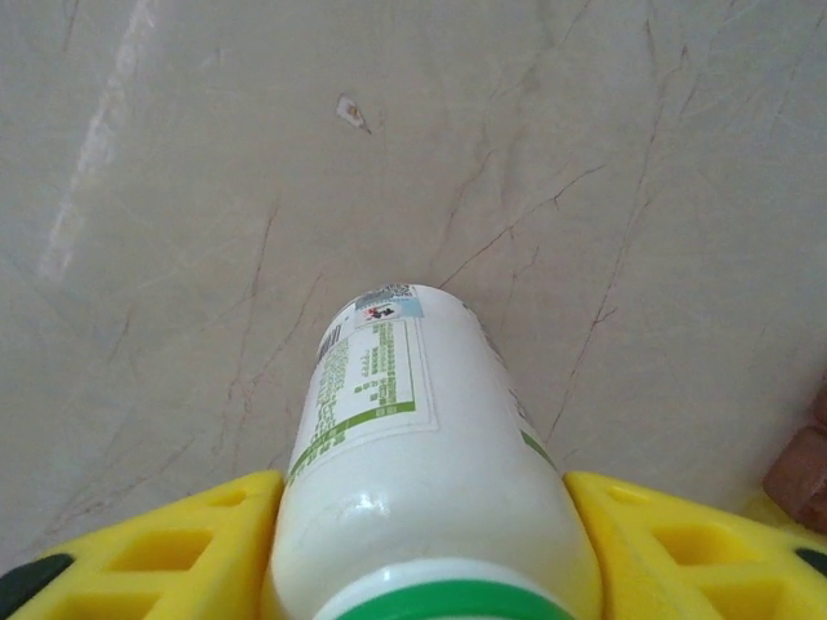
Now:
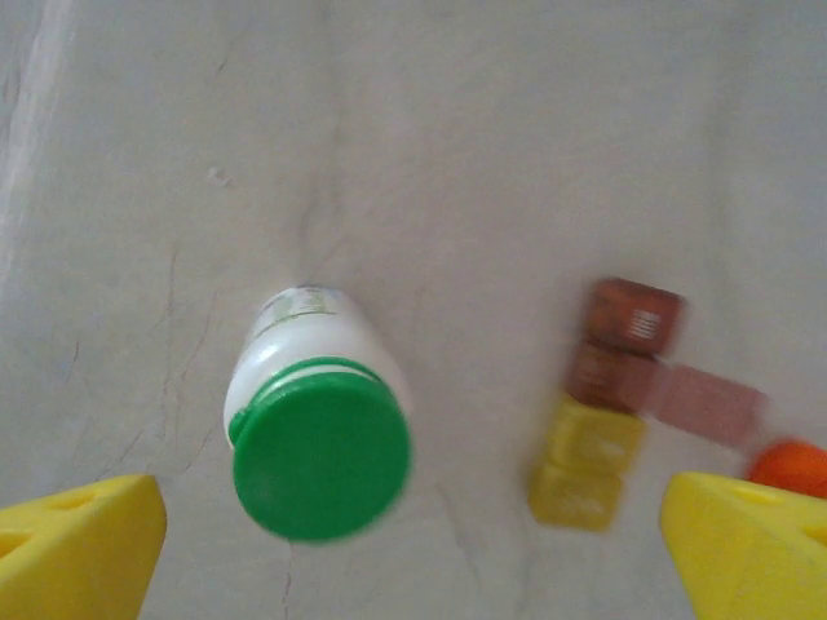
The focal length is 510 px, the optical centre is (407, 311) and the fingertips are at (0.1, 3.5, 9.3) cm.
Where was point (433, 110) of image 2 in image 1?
[674, 58]
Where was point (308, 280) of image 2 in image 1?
[443, 282]
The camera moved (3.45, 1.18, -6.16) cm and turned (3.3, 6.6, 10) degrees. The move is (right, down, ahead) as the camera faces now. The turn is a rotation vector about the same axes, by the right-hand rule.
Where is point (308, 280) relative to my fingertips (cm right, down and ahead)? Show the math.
Same point in image 1: (443, 282)
Lens distortion: small
With the camera's turn undone = (443, 282) rotated by (-3.3, -6.6, -10) degrees = (381, 311)
Shift in x = 381 - 308 = 73 px
Pixels from centre = 381 - 407 = -26 px
Depth = (focal length * move right - pixels from centre * move ahead) / shift = (510 * 3.45 - (-26) * (-6.16)) / 73 = (1759.5 - 160.16) / 73 = 1599.34 / 73 = 21.9 cm
Right of the camera = (x - centre x) * depth / focal length = (308 - 407) * 21.9 / 510 = -4.3 cm
Down from the camera = (y - centre y) * depth / focal length = (280 - 311) * 21.9 / 510 = -1.3 cm
Offset = (right, down, depth) - fingertips = (-4.3, -1.3, 21.9) - (0.1, 3.5, 9.3) = (-4.4, -4.8, 12.6) cm
If I closed now, would that point be between the fingertips? no
